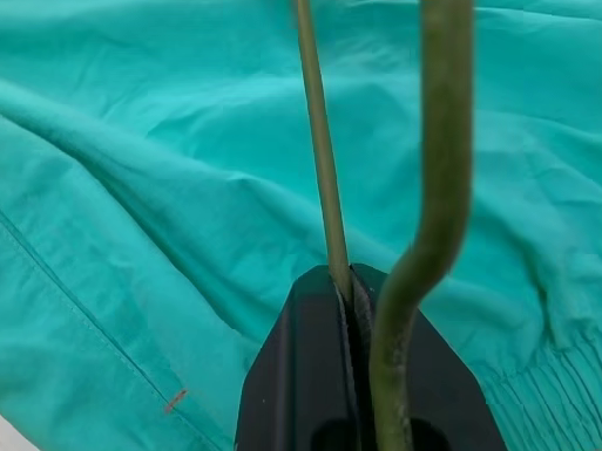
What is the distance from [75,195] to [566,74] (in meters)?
0.176

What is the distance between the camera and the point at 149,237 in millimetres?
149

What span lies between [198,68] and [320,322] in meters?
0.141

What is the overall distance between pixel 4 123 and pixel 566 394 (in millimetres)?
201

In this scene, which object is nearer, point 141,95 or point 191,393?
point 191,393

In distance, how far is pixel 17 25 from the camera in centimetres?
18.9

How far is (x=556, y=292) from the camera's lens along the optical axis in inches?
5.23

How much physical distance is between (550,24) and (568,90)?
0.028 m

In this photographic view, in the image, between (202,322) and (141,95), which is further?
(141,95)

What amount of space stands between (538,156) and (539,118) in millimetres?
18

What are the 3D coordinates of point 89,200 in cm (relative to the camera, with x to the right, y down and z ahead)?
(-7.0, -0.8, 15.1)

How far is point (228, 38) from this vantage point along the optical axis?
7.23 inches

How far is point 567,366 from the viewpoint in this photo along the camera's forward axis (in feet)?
0.425

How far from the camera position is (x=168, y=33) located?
0.616ft

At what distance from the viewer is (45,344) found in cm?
13.5

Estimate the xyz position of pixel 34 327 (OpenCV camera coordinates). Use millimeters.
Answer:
(-80, 31, 137)

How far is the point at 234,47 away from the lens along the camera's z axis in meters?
0.182

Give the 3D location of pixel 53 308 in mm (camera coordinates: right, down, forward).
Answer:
(-76, 26, 139)

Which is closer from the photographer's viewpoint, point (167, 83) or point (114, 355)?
point (114, 355)

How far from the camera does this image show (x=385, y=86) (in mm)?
163
